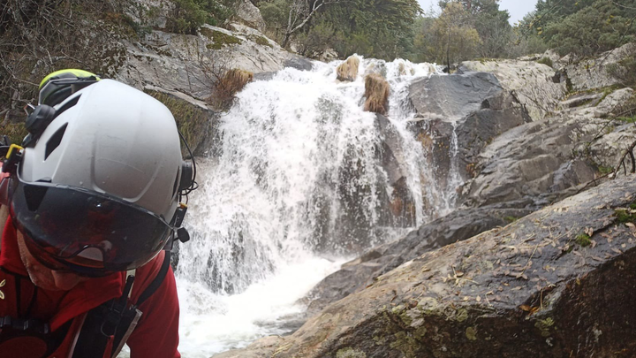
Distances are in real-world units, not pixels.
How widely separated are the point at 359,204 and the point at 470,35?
1129 centimetres

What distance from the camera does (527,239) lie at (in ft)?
7.13

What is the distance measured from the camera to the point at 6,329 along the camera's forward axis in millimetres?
1111

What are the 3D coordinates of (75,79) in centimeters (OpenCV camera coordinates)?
(-81, -33, 137)

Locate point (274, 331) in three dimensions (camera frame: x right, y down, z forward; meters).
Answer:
(-0.52, 1.80, 4.90)

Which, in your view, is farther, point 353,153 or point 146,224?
point 353,153

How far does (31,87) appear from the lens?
6.12 meters

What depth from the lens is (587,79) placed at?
12.1 meters

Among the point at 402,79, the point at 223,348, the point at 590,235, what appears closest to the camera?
the point at 590,235

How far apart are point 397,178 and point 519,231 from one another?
258 inches

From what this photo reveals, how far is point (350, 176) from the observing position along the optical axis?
881cm

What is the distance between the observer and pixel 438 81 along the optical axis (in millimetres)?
11141

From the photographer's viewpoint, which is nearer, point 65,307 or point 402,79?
point 65,307

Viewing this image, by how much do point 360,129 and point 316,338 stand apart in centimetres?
766

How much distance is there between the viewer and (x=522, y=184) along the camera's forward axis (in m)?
7.35

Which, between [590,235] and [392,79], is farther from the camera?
[392,79]

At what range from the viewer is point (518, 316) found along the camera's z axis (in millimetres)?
1775

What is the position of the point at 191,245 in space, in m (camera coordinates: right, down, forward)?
(-2.18, 1.14, 7.12)

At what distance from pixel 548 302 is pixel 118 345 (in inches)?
66.7

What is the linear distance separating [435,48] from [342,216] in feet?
38.0

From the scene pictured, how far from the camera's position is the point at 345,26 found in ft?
62.5

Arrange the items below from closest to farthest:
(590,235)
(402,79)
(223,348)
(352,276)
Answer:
(590,235)
(223,348)
(352,276)
(402,79)

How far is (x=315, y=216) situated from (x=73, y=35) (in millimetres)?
5141
